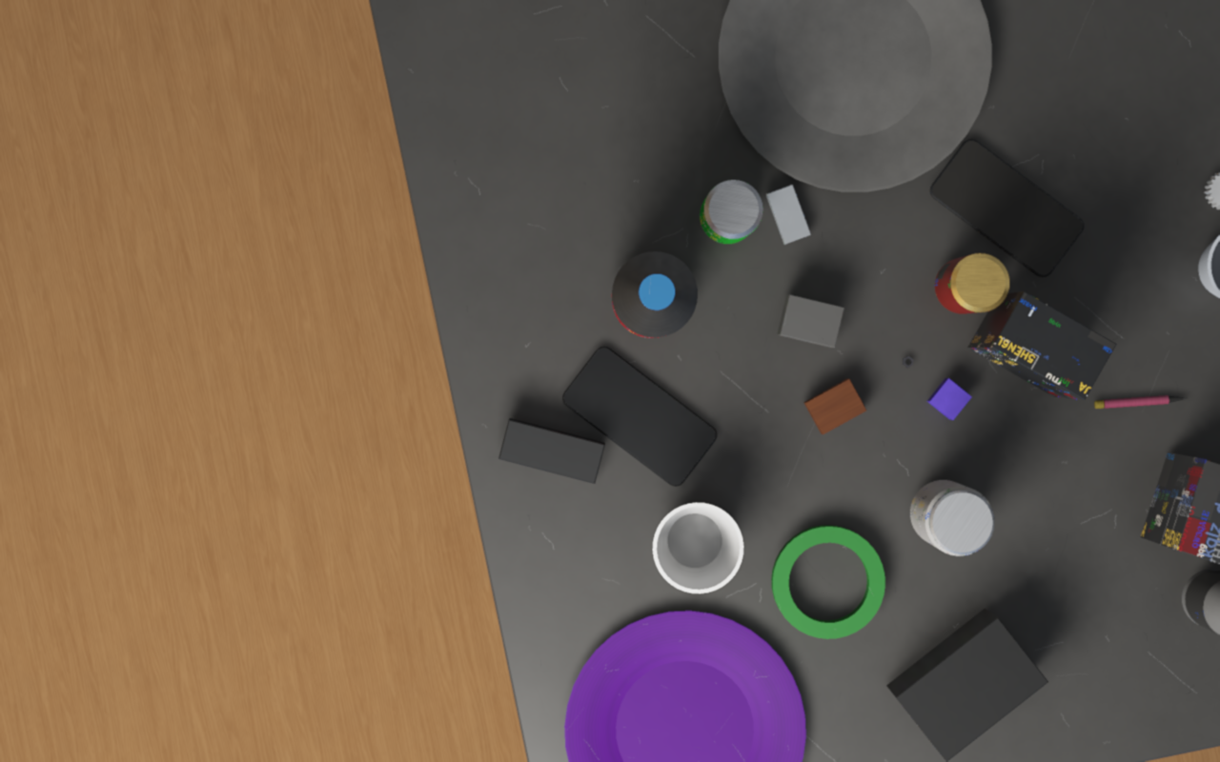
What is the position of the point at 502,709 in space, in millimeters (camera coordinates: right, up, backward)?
(-134, -411, -3510)

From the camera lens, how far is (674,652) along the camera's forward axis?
2.66m

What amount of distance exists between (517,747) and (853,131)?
1156 millimetres

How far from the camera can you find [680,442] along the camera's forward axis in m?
2.65

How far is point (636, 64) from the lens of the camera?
104.67 inches

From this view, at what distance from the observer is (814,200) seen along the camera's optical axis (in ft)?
8.73

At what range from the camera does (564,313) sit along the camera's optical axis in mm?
2661

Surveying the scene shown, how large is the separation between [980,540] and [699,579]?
10.60 inches

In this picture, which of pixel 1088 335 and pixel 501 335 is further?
pixel 501 335

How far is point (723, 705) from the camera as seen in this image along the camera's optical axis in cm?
266.2

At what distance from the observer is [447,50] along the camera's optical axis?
8.722ft

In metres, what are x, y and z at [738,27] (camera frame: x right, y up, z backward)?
(0.121, 0.333, -2.640)

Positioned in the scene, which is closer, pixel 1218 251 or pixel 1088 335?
pixel 1088 335

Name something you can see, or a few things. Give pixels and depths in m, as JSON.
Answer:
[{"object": "block", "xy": [948, 398], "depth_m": 2.635}, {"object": "can", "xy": [731, 211], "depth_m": 2.526}]

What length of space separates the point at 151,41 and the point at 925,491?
135.0 cm

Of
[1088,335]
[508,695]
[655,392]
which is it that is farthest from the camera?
[508,695]

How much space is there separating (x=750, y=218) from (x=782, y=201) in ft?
0.40

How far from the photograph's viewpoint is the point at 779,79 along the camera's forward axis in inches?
104.51
